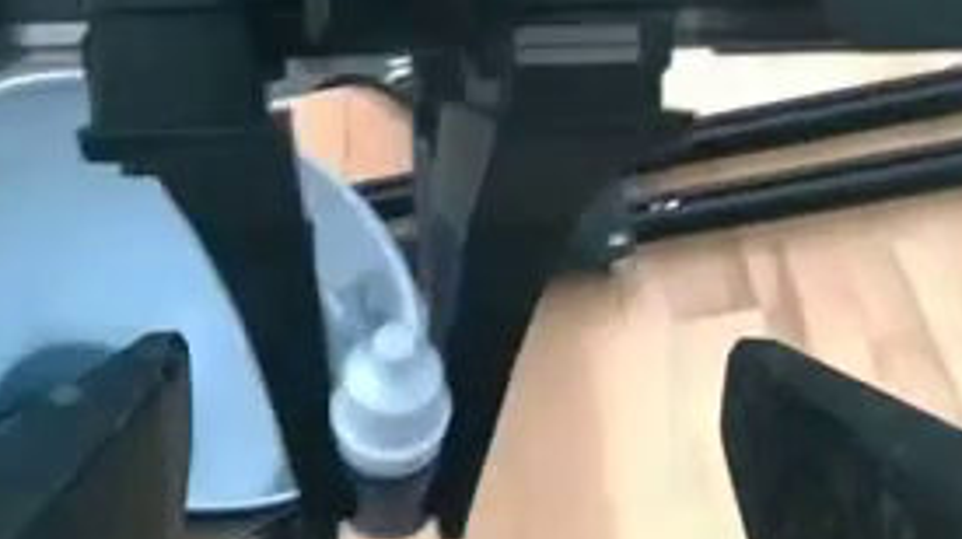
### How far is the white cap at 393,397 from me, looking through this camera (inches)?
6.6

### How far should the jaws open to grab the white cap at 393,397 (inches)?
0.7

